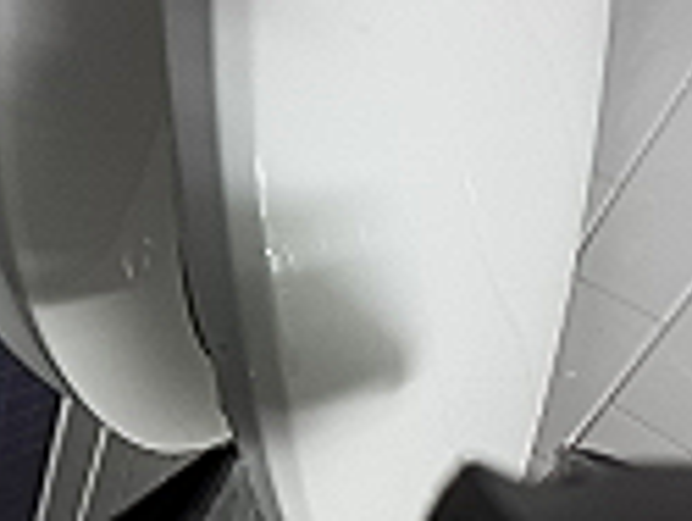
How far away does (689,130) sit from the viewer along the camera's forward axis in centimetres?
40.7

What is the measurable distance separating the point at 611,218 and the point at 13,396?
2.763ft

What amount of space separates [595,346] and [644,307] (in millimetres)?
52

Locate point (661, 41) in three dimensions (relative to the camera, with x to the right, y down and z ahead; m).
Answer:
(0.245, -0.171, 0.412)

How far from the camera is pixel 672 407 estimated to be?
1.410 ft

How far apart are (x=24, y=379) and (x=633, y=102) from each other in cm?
86.2

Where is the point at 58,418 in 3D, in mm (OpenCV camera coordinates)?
(-517, 284, 839)

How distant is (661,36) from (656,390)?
0.938 ft

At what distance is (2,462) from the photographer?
0.778 m

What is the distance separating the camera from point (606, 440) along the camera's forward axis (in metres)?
0.460

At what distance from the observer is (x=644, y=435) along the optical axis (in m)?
0.443

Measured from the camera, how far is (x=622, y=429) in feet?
1.481

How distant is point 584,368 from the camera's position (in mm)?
466

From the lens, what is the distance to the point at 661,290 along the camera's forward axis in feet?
1.406

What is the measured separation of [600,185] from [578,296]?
0.322ft

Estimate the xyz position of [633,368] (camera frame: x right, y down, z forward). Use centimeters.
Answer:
(24.6, 9.3, 44.4)

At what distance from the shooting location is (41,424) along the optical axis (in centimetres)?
81.2
